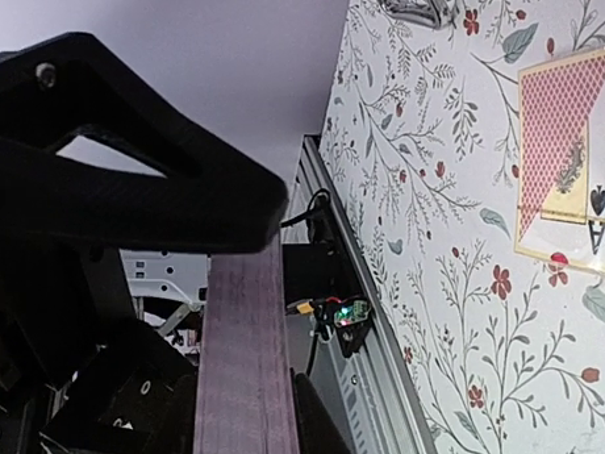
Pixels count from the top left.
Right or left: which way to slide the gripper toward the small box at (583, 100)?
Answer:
Right.
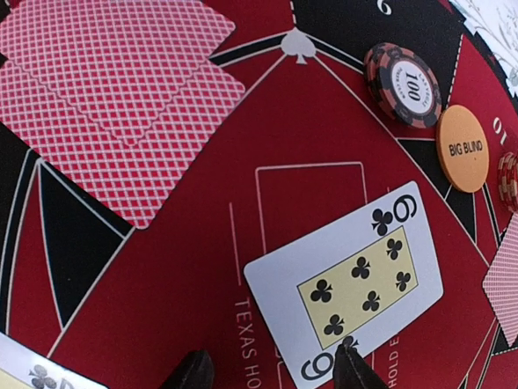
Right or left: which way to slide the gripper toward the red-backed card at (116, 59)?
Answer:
Left.
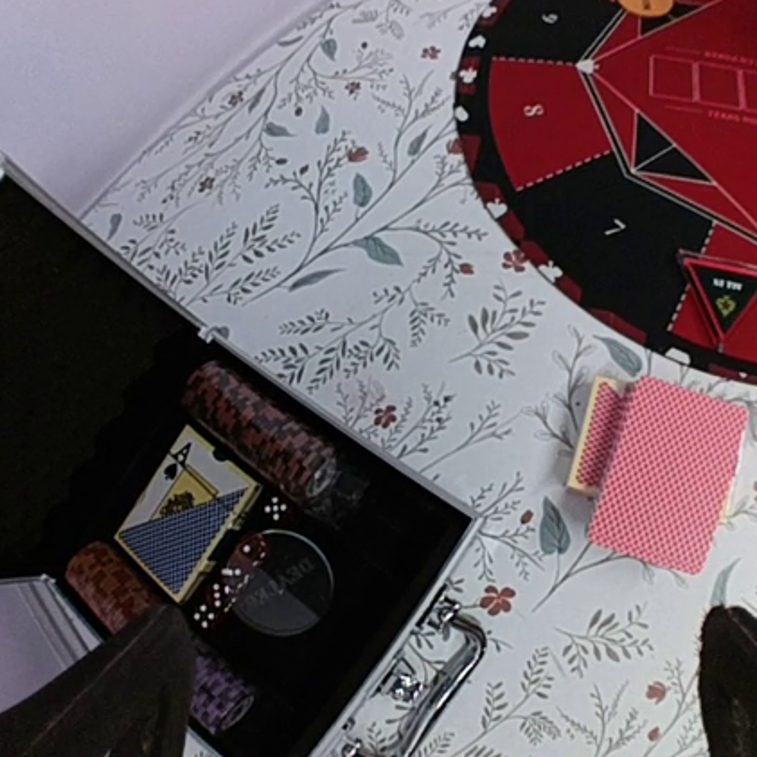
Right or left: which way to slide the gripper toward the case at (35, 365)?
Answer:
Left.
